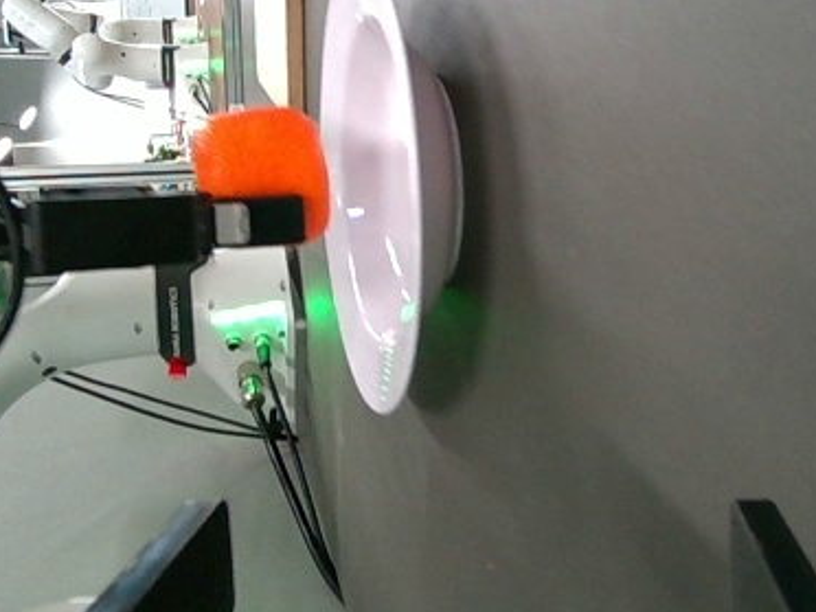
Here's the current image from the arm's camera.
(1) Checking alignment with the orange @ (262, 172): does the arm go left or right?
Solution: left
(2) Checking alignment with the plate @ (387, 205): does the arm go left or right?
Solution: left
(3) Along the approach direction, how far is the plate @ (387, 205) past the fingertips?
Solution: 27.9 centimetres
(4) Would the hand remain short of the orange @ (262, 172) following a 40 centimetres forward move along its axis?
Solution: no
